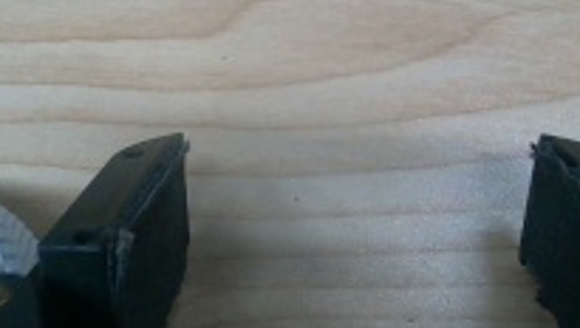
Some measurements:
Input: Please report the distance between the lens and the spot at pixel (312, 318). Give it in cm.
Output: 10.4 centimetres.
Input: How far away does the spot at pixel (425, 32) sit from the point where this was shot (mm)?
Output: 133 millimetres.
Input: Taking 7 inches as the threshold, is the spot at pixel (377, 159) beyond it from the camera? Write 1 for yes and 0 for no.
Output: 0
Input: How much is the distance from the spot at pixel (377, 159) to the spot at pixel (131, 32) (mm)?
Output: 63 millimetres.
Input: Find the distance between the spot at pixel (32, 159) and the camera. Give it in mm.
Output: 123 millimetres.
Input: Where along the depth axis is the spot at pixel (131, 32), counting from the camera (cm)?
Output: 13.8 centimetres.
